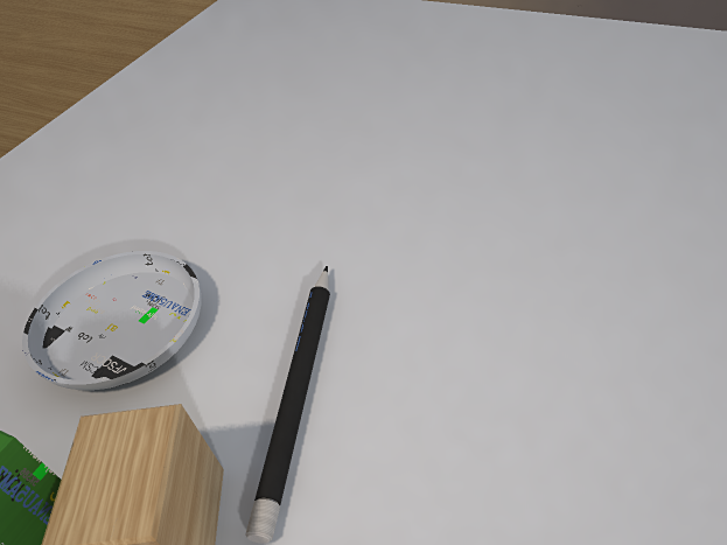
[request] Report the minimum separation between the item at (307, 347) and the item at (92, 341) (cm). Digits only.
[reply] 4.9
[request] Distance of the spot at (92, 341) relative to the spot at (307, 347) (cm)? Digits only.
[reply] 10.5
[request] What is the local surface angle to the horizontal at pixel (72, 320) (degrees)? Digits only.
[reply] 0
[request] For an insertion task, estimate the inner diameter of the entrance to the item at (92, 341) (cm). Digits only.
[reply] 7.5
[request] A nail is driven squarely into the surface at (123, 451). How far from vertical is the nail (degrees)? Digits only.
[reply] 0
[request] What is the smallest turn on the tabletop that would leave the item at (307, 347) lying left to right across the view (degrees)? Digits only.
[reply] 82
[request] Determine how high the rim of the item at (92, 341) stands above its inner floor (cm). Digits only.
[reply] 1.0
